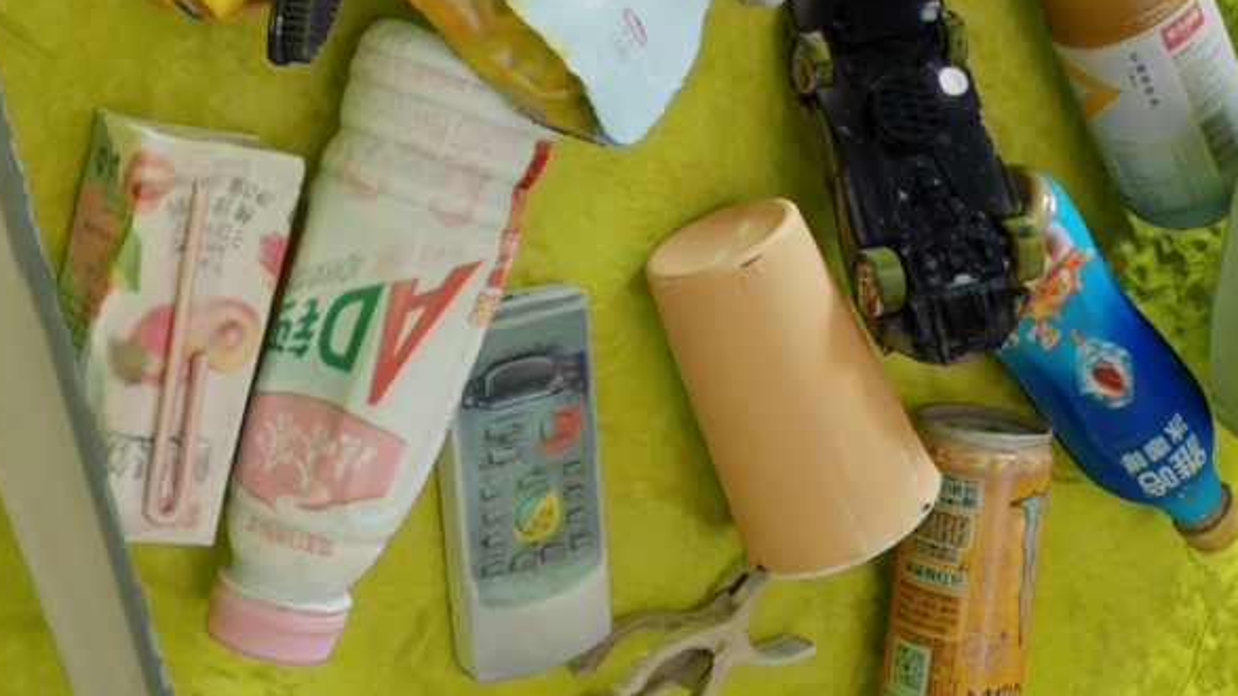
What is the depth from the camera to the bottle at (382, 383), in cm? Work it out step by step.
Edge pixels: (451, 48), (247, 657)
Actual size across the view ≈ 20.0 cm
Size in the image = √((451 - 247)² + (657 - 48)²) = 642 px
Focal length ≈ 1940 px
Distance from the camera = focal length · actual size / size in the image = 1940 · 20.0 / 642 = 60.4 cm
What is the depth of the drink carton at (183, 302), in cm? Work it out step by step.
Edge pixels: (236, 134), (131, 543)
Actual size across the view ≈ 12.5 cm
Size in the image = √((236 - 131)² + (543 - 134)²) = 422 px
Distance from the camera = focal length · actual size / size in the image = 1940 · 12.5 / 422 = 57.5 cm
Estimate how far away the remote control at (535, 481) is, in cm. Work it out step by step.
Edge pixels: (507, 292), (537, 673)
Actual size across the view ≈ 13.2 cm
Size in the image = √((537 - 507)² + (673 - 292)²) = 382 px
Distance from the camera = focal length · actual size / size in the image = 1940 · 13.2 / 382 = 67.0 cm
